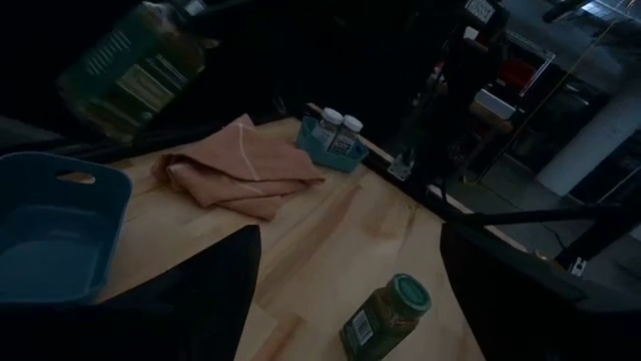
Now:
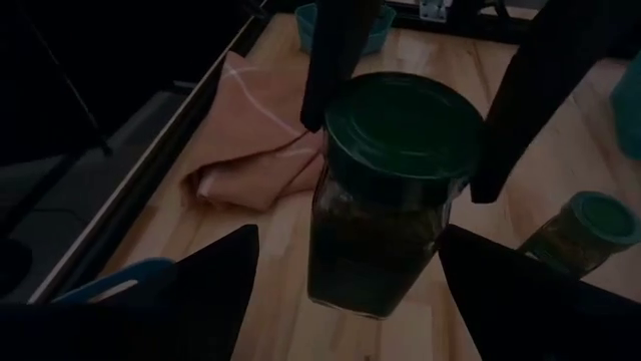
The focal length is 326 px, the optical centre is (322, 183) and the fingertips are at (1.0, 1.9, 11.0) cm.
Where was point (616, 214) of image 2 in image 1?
[418, 291]
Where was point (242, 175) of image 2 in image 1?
[204, 177]
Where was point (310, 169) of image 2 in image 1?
[251, 202]
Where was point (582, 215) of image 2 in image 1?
[398, 286]
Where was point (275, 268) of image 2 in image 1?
[185, 241]
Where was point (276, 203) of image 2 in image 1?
[215, 207]
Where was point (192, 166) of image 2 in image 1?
[177, 152]
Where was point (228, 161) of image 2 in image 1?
[202, 165]
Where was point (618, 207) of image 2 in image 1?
[420, 287]
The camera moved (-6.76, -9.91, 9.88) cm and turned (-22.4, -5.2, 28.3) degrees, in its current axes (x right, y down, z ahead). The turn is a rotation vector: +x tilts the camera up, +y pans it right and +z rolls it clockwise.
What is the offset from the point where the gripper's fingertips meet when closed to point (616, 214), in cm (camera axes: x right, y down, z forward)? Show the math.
Match in image 1: (418, 291)
Lens distortion: small
Without the rotation = (418, 291) rotated by (22.4, 5.2, -28.3) degrees = (457, 100)
Shift in x = 457 - 616 = -159 px
Pixels from centre = 457 - 322 = 135 px
Depth = (focal length × move right - pixels from centre × move ahead) / shift = (326 × (-6.76) - 135 × 9.88) / (-159) = (-2203.76 - 1333.8) / (-159) = -3537.56 / (-159) = 22.2 cm
Right of the camera ≈ 20.3 cm
Down from the camera ≈ 2.1 cm
Offset = (right, down, depth) - fingertips = (20.3, 2.1, 22.2) - (1.0, 1.9, 11.0) = (19.3, 0.2, 11.2) cm
Would the fingertips close on that exact spot? no
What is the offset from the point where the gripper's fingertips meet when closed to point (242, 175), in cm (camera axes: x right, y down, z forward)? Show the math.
Match in image 1: (204, 177)
Lens distortion: small
Without the rotation = (204, 177) rotated by (22.4, 5.2, -28.3) degrees = (211, 103)
Shift in y = 103 - 175 = -72 px
Pixels from centre = 103 - 183 = -80 px
Depth = (focal length × move down - pixels from centre × move ahead) / shift = (326 × (-9.91) - (-80) × 9.88) / (-72) = (-3230.66 - (-790.4)) / (-72) = -2440.26 / (-72) = 33.9 cm
Right of the camera = (x - centre x) × depth / focal length = (242 - 322) × 33.9 / 326 = -8.3 cm
Down from the camera = (y - centre y) × depth / focal length = (175 - 183) × 33.9 / 326 = -0.8 cm
Offset = (right, down, depth) - fingertips = (-8.3, -0.8, 33.9) - (1.0, 1.9, 11.0) = (-9.3, -2.7, 22.9) cm
Would the fingertips close on that exact spot? no
